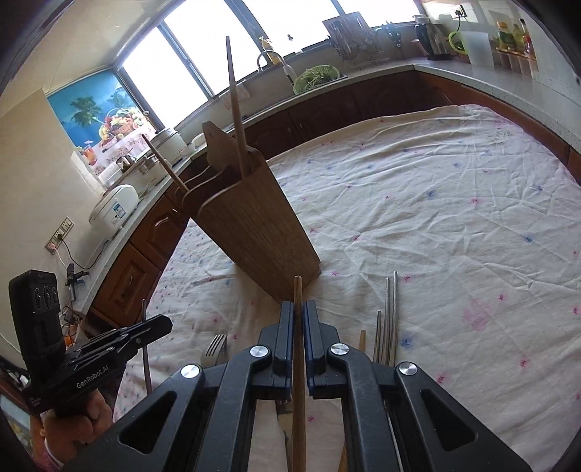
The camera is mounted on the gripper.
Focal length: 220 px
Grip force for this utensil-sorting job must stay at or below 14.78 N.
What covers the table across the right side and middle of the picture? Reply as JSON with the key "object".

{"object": "tablecloth"}

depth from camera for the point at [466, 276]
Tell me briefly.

The z-distance from the camera to the point at [466, 276] is 15.5 cm.

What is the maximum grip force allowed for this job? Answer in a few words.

14.78 N

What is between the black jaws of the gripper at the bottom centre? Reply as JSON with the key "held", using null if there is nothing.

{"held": "wooden stick"}

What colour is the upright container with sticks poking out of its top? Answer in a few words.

Brown

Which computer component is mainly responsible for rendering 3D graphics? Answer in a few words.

The GPU (graphics card)

